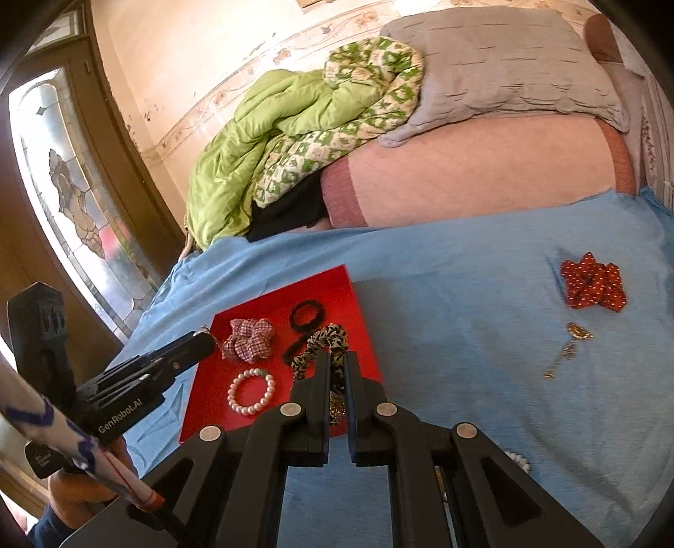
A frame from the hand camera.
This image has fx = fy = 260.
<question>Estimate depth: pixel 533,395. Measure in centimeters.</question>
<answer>16.3</answer>
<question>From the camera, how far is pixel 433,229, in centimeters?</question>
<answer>44.5</answer>
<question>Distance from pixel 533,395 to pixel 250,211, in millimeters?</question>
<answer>746</answer>
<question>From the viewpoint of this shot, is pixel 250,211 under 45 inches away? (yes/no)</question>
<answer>yes</answer>
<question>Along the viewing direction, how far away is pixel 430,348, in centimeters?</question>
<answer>25.6</answer>
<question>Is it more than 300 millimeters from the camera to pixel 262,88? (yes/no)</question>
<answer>yes</answer>
